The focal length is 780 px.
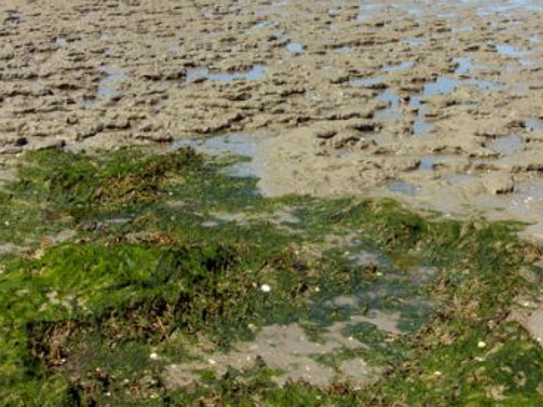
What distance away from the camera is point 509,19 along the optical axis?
2403 cm

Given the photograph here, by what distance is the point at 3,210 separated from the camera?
773cm

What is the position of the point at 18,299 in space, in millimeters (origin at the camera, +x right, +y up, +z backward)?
(-1766, -683, -5718)

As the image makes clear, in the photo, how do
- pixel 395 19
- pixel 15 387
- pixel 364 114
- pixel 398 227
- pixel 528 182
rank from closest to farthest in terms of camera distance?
pixel 15 387 → pixel 398 227 → pixel 528 182 → pixel 364 114 → pixel 395 19

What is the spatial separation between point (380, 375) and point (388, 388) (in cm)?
17

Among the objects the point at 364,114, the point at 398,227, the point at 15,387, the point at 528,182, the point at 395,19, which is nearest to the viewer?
the point at 15,387

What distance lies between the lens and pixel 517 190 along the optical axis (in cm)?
808

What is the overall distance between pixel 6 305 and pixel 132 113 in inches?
247

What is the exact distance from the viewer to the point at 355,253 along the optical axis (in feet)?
21.9

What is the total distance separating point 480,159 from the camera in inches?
358

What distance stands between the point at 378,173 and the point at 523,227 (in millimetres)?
1997

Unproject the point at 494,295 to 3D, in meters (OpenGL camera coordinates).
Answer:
(1.72, -0.70, -5.81)

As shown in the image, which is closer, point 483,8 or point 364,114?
point 364,114

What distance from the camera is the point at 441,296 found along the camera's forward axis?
588cm

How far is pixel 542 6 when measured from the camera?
2888 cm

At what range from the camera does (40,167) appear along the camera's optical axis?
354 inches

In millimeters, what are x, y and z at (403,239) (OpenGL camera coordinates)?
(1194, -319, -6883)

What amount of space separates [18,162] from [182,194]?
2.24 metres

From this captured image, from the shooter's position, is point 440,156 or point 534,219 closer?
point 534,219

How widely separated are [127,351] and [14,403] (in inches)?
33.4

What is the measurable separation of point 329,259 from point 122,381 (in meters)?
2.22

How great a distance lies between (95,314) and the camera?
5.58 metres

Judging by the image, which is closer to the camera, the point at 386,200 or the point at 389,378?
the point at 389,378
